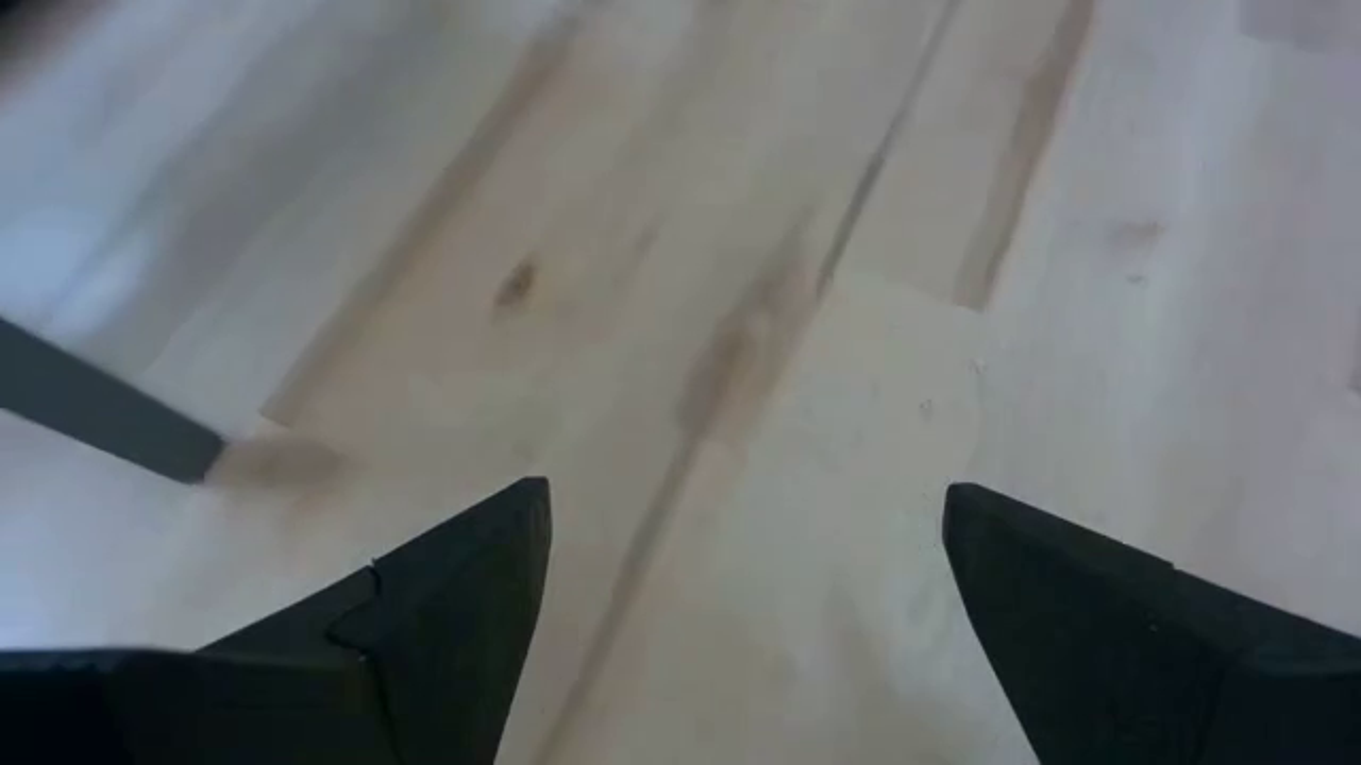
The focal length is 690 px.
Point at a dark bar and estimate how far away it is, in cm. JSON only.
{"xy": [69, 396], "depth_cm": 15.0}
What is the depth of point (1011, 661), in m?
0.09
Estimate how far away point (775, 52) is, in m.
0.23
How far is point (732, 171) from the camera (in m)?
0.21
